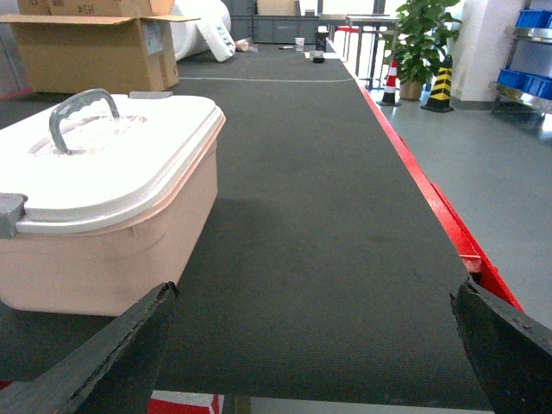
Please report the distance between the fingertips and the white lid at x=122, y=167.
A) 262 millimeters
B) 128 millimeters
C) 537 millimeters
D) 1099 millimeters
A)
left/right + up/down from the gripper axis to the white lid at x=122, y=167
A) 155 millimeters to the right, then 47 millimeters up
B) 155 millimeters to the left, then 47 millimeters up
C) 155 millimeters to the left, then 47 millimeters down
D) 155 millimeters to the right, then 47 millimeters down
C)
